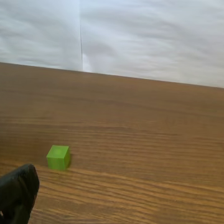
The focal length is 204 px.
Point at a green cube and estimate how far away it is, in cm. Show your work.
Pixel: (58, 157)
Opposite edges: (57, 169), (59, 145)
Span in the image = √((59 - 57)² + (169 - 145)²) = 24 px
Actual span ≈ 3.6 cm
Depth = focal length × actual span / span in the image = 204 × 3.6 / 24 = 30.6 cm
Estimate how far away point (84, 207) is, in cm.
26.6
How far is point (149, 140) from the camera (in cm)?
39.1
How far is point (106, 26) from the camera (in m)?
0.565
